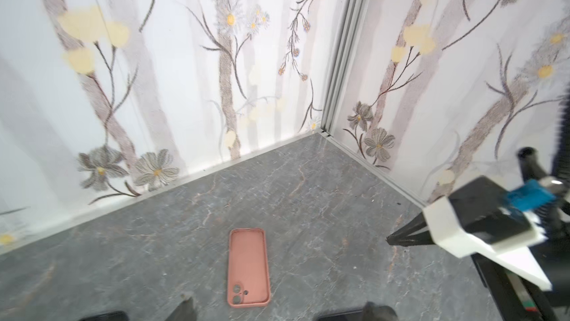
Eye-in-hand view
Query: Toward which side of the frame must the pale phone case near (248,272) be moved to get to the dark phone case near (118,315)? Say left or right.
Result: left
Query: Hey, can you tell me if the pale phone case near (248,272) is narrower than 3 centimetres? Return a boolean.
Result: false
